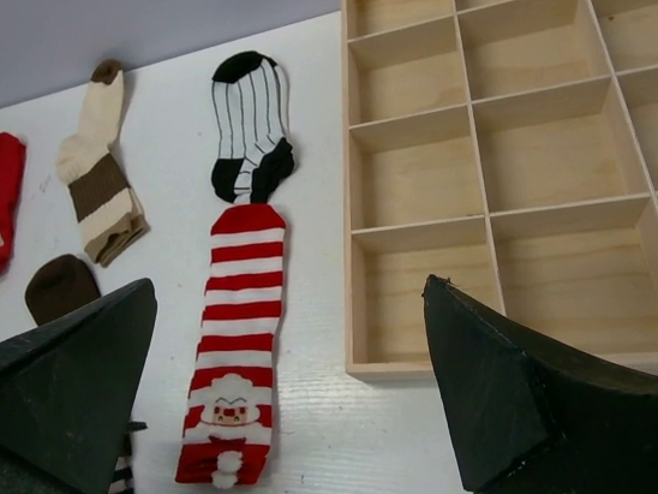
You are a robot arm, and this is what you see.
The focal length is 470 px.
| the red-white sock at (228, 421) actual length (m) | 0.254 |
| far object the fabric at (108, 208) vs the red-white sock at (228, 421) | fabric |
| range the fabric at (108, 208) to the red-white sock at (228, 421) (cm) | 30.3 |
